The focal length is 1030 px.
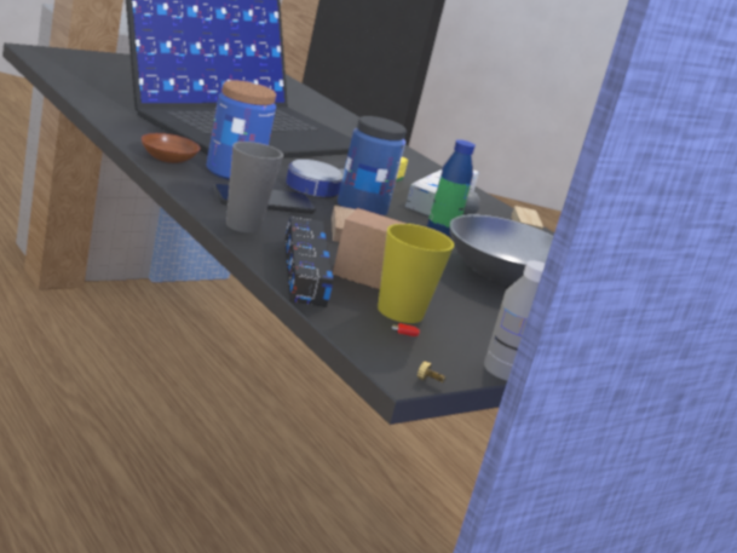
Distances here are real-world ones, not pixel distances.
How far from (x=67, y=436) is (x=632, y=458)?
1538 mm

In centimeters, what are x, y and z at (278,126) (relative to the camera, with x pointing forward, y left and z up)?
(184.9, 16.1, 27.0)

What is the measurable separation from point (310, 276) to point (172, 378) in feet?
4.83

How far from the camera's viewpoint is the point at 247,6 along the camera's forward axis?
1.92 m

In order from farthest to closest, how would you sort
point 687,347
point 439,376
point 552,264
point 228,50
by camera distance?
point 228,50 > point 439,376 > point 687,347 > point 552,264

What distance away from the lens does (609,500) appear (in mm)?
1033

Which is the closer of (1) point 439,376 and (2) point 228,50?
(1) point 439,376

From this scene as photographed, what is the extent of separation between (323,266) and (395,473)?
1.28 m

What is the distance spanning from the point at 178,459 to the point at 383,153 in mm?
1059

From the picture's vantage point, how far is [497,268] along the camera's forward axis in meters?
1.36

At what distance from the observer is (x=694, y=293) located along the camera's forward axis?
0.95 m

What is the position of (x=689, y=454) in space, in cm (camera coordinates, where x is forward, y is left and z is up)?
(108.5, -33.9, -18.8)

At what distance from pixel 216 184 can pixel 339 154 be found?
0.37m

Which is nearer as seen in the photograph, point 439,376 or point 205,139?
point 439,376

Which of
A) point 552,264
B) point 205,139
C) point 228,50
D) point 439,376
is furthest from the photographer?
point 228,50

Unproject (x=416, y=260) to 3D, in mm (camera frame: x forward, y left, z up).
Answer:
(1175, -55, 18)

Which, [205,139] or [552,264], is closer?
[552,264]

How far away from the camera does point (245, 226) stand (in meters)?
1.36

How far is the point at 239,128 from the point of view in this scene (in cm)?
151.3

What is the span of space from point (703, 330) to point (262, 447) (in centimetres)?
153.8

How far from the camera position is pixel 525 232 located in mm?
1502

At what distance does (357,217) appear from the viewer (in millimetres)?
1289

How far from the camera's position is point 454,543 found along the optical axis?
220.4 cm
